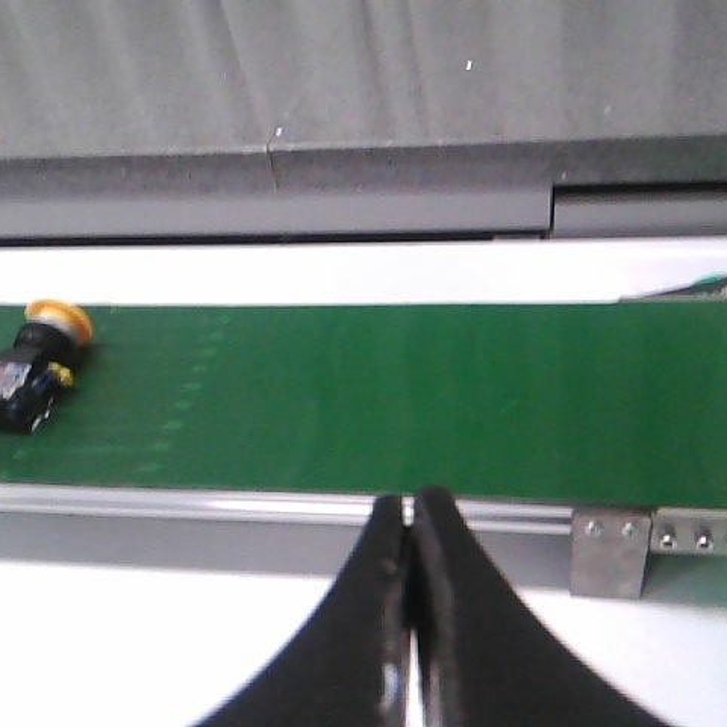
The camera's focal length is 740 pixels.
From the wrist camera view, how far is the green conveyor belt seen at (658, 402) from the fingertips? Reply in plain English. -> The green conveyor belt seen at (658, 402) lies roughly 28.1 cm from the fingertips.
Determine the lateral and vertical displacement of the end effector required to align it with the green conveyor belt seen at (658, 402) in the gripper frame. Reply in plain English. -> In the end effector's frame, pointing the fingers straight at the green conveyor belt seen at (658, 402) calls for a shift of 12.0 cm right and 8.5 cm down.
